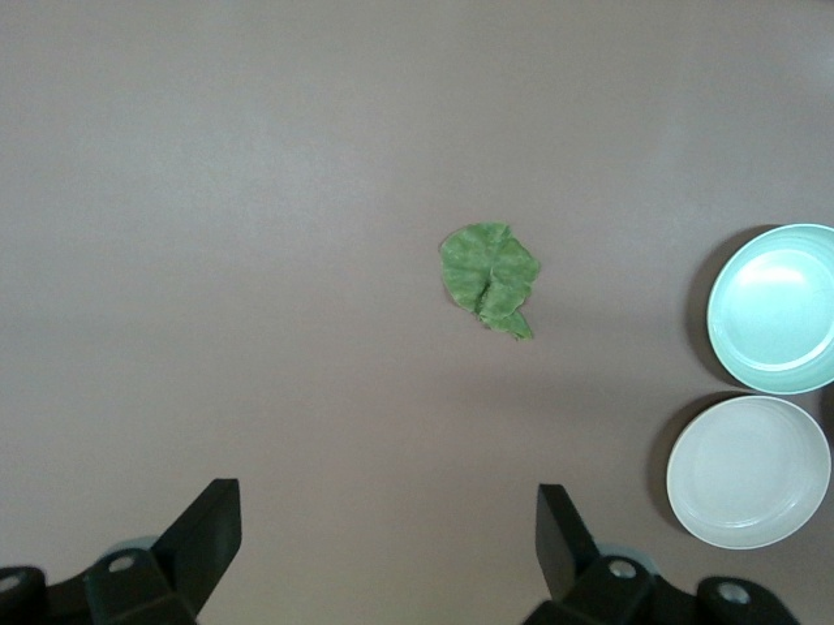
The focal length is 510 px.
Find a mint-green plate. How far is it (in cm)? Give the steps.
Position in the image: (772, 298)
Opposite edges: (770, 231), (770, 392)
Span in pixels = 392 − 231 = 161 px
Real span ≈ 18.9 cm
Distance from the camera = focal length × real span / span in pixels = 510 × 18.9 / 161 = 59.9 cm
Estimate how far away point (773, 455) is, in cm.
61.8
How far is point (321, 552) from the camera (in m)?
0.643
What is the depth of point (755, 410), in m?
0.607
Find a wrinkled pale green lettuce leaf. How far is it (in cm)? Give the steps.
Position in the image: (490, 272)
Opposite edges: (483, 322), (493, 223)
Span in pixels = √((493 − 483)² + (322 − 223)²) = 100 px
Real span ≈ 11.4 cm
Distance from the camera = focal length × real span / span in pixels = 510 × 11.4 / 100 = 58.1 cm
